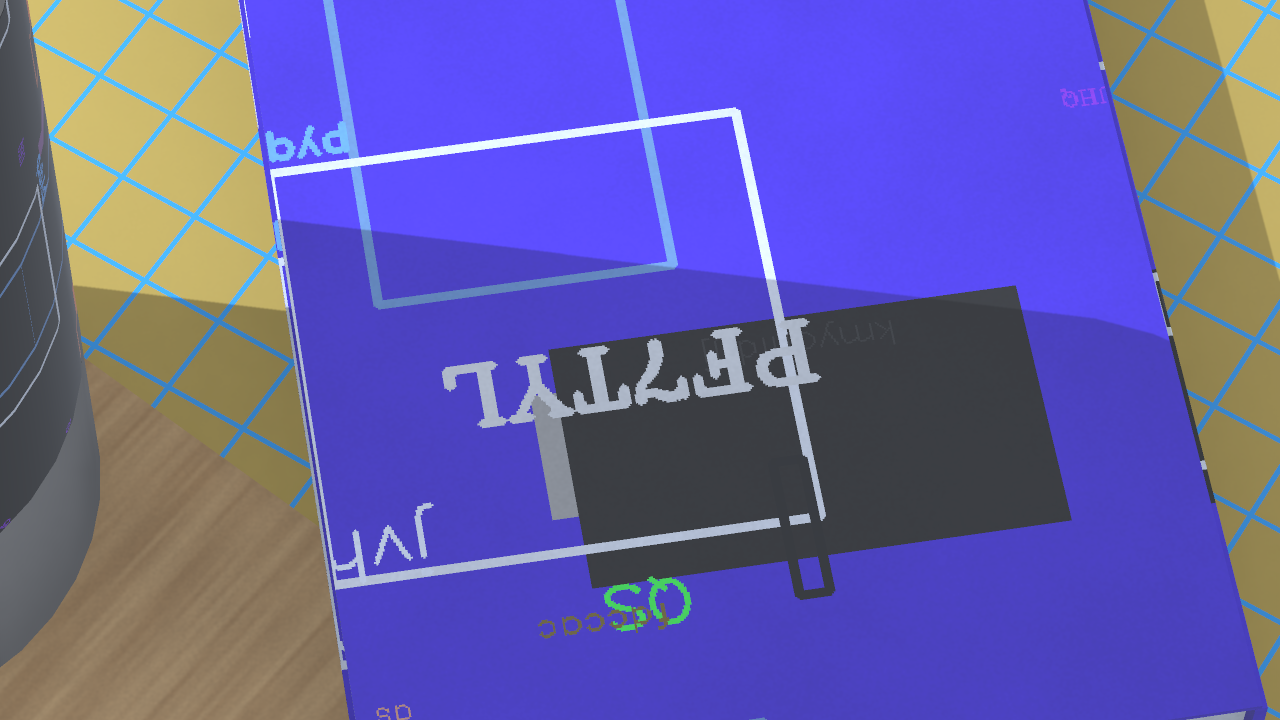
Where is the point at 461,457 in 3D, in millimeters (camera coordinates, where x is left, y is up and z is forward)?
(28, -15, 798)

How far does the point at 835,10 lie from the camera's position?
0.842 m

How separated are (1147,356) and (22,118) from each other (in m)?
0.198

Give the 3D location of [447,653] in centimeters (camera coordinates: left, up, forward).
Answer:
(3.0, -4.5, 78.1)

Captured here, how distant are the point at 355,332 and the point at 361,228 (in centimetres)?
2.0

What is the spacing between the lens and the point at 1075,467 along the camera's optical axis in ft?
2.622

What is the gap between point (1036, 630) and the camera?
78.5 cm

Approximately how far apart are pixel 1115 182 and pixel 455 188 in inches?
4.26

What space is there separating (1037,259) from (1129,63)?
68 mm

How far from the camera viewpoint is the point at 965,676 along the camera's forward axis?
78.1 centimetres

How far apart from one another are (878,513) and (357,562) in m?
0.082

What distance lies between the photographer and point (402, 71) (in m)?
0.835

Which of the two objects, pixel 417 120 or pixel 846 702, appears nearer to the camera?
pixel 846 702

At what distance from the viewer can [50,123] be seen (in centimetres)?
86.3

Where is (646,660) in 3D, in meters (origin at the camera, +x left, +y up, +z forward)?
(-0.001, -0.047, 0.781)

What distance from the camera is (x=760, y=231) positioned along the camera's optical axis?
0.820 m

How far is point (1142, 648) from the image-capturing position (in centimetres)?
78.4

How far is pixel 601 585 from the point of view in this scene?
787mm

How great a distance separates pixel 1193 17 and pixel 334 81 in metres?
0.154
